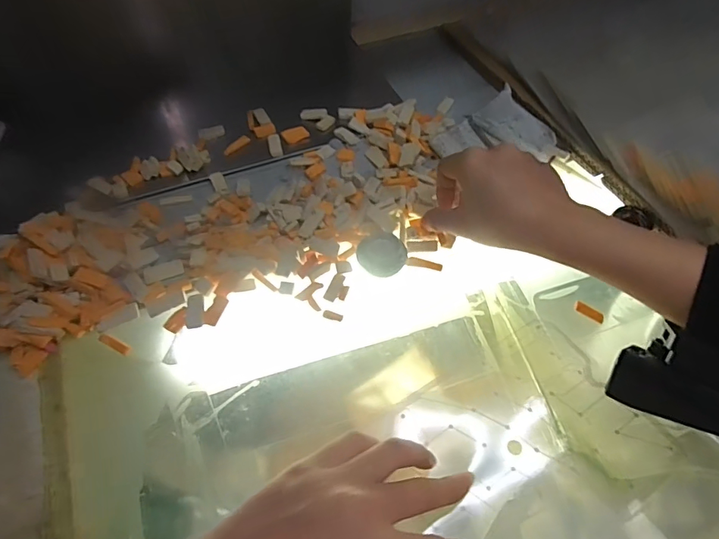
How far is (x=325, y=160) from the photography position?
423mm

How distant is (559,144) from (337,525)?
1.286ft

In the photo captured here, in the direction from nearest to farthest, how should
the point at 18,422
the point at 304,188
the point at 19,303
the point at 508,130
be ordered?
the point at 18,422 → the point at 19,303 → the point at 304,188 → the point at 508,130

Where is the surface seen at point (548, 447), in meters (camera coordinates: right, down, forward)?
(0.114, 0.107, 0.276)

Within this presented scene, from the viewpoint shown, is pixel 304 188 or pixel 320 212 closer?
pixel 320 212

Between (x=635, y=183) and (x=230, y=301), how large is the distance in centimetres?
34.8

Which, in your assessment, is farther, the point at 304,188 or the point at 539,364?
the point at 304,188

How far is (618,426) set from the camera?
0.936 feet

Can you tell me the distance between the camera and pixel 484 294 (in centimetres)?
34.6

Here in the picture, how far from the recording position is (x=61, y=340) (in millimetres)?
312

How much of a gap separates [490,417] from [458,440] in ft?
0.089

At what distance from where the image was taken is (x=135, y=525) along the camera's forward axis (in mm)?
253

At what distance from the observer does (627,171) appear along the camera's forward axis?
39.6 cm

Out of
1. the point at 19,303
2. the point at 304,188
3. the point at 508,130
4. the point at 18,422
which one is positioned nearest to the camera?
the point at 18,422

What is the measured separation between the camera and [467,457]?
272 mm

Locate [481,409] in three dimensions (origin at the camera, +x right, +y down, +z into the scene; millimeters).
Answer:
(78, 89, 294)

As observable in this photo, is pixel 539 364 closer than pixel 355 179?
Yes

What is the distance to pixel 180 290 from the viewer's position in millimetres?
338

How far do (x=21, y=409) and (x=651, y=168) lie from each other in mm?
498

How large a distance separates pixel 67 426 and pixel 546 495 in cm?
29.4

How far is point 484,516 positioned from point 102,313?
28.2cm

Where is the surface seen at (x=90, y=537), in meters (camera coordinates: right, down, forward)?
(-0.147, 0.147, 0.250)

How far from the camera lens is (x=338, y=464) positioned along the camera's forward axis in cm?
21.9
